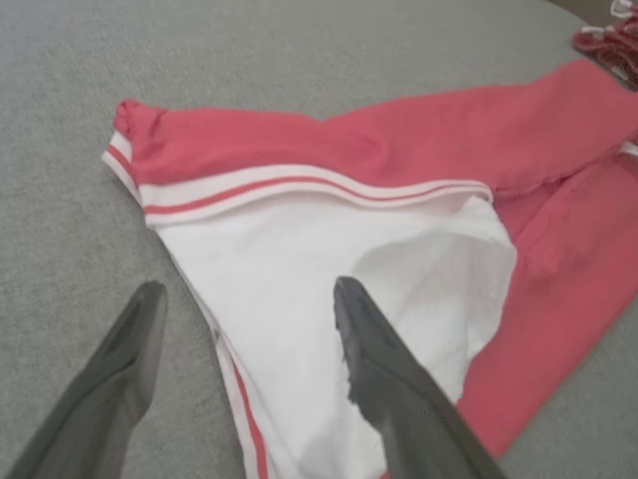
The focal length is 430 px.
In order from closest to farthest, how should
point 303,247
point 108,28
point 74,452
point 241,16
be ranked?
1. point 74,452
2. point 303,247
3. point 108,28
4. point 241,16

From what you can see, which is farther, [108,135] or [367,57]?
[367,57]

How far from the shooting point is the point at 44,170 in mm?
162

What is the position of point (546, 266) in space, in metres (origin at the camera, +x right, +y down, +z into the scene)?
(0.106, 0.013, 0.220)

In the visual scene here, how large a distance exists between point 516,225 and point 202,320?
177mm

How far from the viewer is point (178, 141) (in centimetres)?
17.2

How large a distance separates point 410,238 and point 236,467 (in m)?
0.106

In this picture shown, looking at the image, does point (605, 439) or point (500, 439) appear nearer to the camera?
point (500, 439)

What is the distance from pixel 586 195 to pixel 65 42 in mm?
314

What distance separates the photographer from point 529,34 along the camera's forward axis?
0.460 meters

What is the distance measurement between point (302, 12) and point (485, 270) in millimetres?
235

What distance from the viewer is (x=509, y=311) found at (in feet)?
0.688

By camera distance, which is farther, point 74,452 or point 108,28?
point 108,28

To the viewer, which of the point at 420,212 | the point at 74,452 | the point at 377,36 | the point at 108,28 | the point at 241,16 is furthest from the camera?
the point at 377,36

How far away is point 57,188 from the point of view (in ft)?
0.526

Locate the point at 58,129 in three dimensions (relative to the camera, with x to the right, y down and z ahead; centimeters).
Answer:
(-11.4, -4.9, 17.6)

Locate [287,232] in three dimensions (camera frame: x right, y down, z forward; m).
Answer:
(-0.013, -0.003, 0.173)

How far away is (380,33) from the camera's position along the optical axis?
33.6cm

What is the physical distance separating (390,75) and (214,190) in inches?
7.04

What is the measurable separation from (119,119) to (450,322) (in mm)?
154

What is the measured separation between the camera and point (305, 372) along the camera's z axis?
145 millimetres

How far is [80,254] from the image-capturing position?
5.88 inches

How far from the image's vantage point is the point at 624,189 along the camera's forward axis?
318mm
